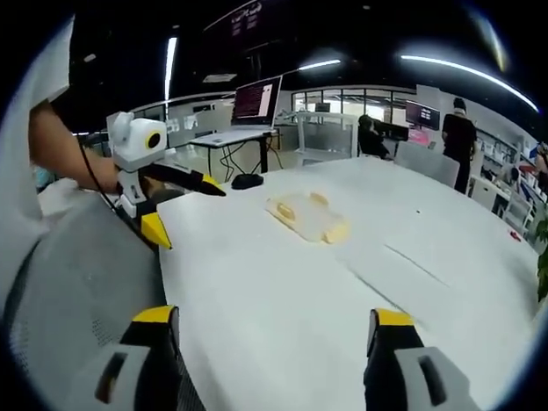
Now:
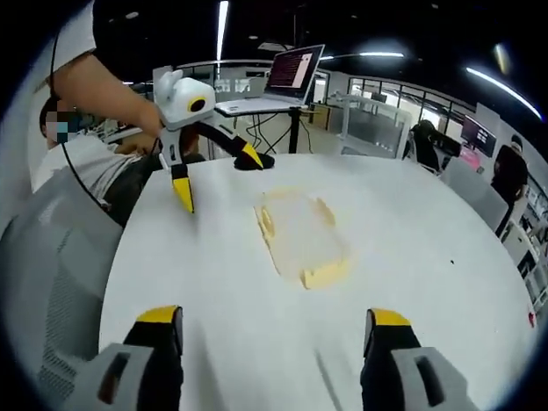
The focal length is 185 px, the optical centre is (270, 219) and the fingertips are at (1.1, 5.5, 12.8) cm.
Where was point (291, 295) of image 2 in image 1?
[318, 251]
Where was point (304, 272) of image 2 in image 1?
[325, 233]
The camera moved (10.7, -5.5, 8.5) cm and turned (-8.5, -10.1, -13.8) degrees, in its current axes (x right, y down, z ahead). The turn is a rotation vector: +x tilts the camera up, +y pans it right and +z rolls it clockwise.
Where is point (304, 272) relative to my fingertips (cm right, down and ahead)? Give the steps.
Match in image 1: (325, 233)
Lens distortion: small
With the camera's turn undone = (325, 233) rotated by (8.5, 10.1, 13.8) degrees = (360, 223)
Parallax in x = 360 - 304 = 56 px
Pixels from centre = 360 - 270 = 90 px
Depth = (focal length * move right - pixels from centre * move ahead) / parallax = (185 * 10.7 - 90 * 8.5) / 56 = (1979.5 - 765) / 56 = 1214.5 / 56 = 21.7 cm
Right of the camera: about 4.1 cm
Down from the camera: about 6.5 cm
From the fingertips = (right, down, depth) - fingertips = (4.1, 6.5, 21.7) - (1.1, 5.5, 12.8) = (3.0, 1.0, 8.9) cm
Between the fingers? no
